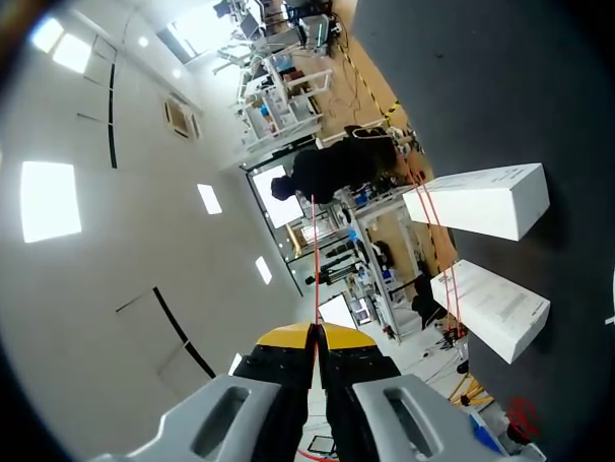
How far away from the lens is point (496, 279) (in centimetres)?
29.4

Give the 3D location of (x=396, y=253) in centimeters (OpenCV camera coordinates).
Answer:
(155.3, 39.3, 351.5)

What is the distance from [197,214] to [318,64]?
300.7 centimetres

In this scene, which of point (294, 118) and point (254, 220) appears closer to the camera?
point (294, 118)

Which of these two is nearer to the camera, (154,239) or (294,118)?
(154,239)

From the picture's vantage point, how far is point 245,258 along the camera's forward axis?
163.28 inches

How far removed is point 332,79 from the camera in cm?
249.6

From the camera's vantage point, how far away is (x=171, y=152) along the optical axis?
2.635m

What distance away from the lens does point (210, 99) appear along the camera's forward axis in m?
4.167

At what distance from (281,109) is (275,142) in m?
0.819

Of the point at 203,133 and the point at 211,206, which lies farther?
the point at 203,133

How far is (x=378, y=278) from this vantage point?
1945 mm

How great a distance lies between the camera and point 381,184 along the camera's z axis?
105.31 inches

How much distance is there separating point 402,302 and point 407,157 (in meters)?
2.835

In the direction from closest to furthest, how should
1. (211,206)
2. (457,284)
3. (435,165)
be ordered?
(457,284)
(435,165)
(211,206)

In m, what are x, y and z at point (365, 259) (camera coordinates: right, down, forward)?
(0.534, 0.261, 1.905)

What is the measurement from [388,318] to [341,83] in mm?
2943

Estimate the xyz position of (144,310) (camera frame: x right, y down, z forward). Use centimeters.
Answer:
(-138.6, 66.2, 132.8)

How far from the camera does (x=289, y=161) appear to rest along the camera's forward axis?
18.706 feet

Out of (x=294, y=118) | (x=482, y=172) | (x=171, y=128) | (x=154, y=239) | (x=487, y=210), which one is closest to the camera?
(x=487, y=210)

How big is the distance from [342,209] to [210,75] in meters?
5.220

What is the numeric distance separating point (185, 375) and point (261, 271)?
3379mm

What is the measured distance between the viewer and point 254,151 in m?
4.541
